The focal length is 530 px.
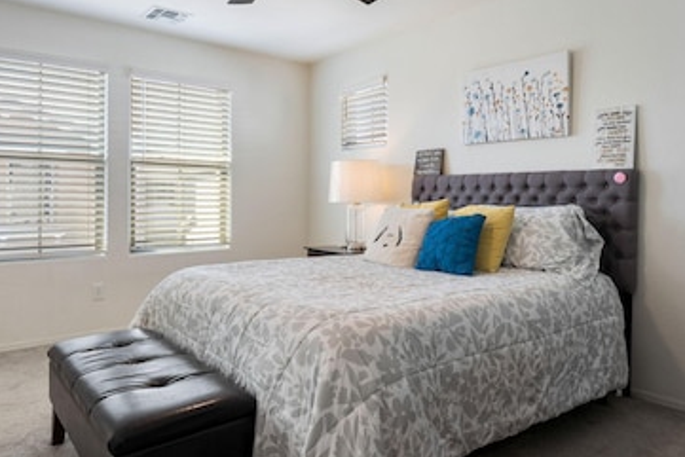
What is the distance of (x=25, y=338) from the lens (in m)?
3.82

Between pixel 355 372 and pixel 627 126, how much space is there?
229cm

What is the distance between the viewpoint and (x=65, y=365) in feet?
6.83

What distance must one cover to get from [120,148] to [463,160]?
2681 mm

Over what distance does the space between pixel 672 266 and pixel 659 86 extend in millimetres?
972

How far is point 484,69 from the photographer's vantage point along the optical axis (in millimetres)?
3654

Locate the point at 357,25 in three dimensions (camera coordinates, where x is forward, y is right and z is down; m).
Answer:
(4.10, 0.12, -1.62)

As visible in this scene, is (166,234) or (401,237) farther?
(166,234)

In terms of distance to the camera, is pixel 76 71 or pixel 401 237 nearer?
pixel 401 237

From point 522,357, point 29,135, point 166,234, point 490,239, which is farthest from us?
point 166,234

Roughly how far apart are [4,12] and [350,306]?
340cm

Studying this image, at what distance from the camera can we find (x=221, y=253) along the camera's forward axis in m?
4.79

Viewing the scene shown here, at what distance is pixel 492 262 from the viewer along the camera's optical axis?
2903 millimetres

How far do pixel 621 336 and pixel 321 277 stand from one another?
158 cm

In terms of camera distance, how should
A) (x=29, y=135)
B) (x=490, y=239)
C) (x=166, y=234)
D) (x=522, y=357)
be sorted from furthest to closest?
1. (x=166, y=234)
2. (x=29, y=135)
3. (x=490, y=239)
4. (x=522, y=357)

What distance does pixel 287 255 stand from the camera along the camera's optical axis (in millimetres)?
5241

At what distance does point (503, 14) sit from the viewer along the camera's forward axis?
354 cm

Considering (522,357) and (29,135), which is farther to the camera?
(29,135)

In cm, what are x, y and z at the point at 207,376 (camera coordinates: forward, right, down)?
(191, -48, 52)

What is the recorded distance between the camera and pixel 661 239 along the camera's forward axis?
2927mm

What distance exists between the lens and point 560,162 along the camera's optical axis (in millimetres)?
3299

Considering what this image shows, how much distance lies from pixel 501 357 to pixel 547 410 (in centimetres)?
44

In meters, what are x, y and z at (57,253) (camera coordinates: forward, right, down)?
(3.94, -2.14, 0.17)
